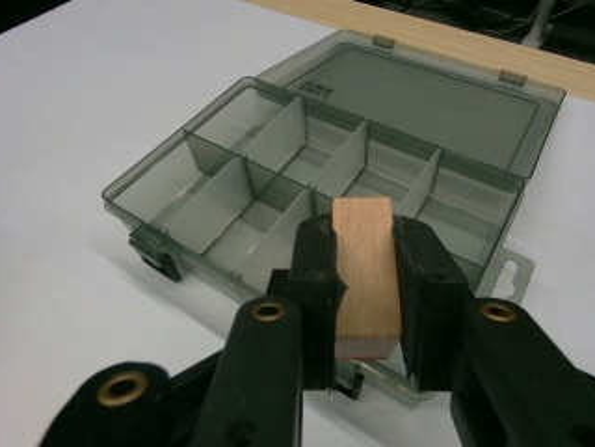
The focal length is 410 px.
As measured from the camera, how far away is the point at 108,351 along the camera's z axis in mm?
218

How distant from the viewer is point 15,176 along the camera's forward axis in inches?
12.01

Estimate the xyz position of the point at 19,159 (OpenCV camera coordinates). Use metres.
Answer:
(-0.207, -0.048, 0.316)

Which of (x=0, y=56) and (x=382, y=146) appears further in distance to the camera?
(x=0, y=56)

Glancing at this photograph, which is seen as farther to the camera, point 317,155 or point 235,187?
point 317,155

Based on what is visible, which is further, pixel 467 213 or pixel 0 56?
pixel 0 56

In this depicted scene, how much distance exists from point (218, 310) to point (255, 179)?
3.08 inches

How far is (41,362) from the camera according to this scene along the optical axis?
218 mm

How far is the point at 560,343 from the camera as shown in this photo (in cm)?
19.6

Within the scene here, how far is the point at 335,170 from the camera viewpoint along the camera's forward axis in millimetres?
237

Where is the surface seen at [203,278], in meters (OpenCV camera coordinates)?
(-0.052, 0.031, 0.230)

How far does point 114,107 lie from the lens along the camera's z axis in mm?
346

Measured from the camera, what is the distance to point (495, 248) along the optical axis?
187 millimetres

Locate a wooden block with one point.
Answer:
[365,270]

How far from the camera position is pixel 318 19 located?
443mm

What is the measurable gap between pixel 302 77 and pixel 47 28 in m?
0.295

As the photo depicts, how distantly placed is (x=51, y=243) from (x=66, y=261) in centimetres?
2.0

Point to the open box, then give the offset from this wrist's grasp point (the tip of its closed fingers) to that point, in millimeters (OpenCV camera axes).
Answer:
(240, 200), offset (-52, -21, 144)

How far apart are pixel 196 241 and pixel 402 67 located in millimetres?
232
